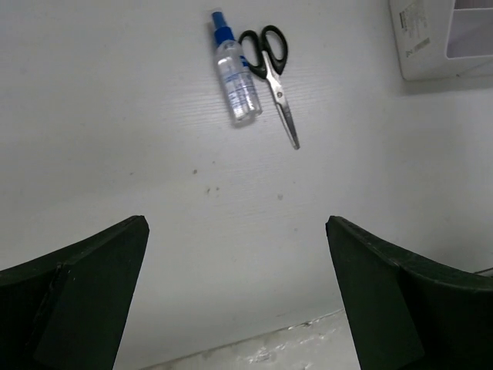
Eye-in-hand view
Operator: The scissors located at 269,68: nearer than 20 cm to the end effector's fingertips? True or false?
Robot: False.
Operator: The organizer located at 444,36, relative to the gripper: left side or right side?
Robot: For the organizer located at 444,36, it's right.
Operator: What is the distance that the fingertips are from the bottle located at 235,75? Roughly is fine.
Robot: Approximately 24 cm.
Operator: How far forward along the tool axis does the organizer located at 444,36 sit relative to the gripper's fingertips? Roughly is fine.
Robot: Close to 28 cm.
